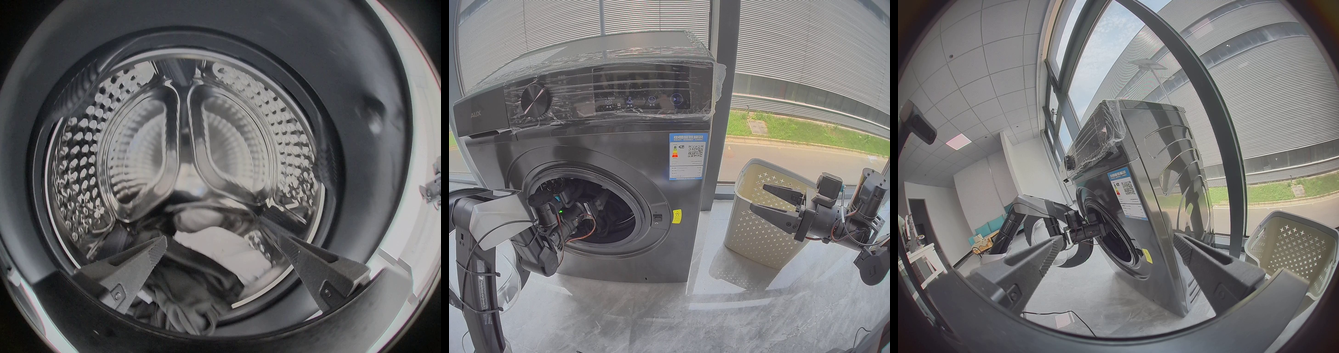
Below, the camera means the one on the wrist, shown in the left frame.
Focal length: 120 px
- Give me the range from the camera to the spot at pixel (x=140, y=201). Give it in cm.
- 29.6 cm
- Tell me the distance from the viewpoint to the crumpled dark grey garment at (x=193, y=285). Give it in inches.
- 4.8 in
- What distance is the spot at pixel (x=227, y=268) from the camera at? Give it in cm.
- 18.9 cm
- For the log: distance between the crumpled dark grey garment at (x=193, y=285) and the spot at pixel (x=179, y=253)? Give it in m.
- 0.058 m
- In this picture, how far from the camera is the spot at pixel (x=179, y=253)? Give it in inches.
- 6.6 in
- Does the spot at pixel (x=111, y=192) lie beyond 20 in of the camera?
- no
